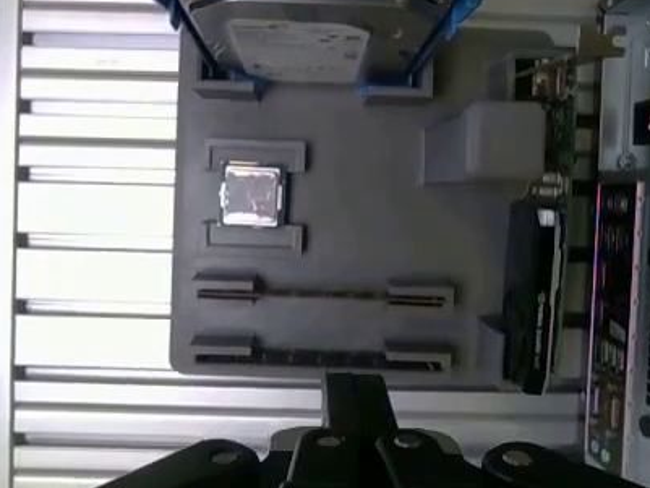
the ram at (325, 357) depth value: 373 millimeters
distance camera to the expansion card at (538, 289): 304 millimeters
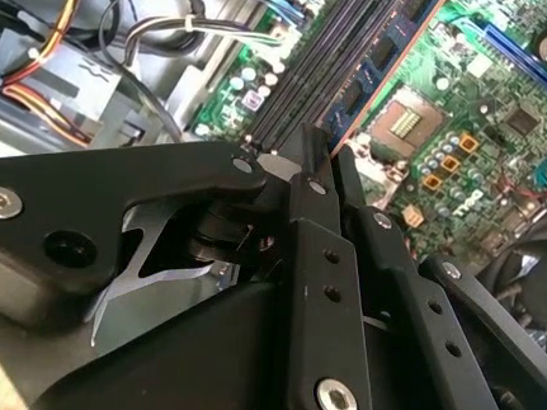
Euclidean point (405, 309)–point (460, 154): 283 millimeters
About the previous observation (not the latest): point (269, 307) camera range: 371 millimeters
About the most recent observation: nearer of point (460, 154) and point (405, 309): point (405, 309)
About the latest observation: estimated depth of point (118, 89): 328 millimeters
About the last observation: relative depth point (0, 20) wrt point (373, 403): 182 millimeters
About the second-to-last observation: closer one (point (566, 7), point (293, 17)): point (293, 17)
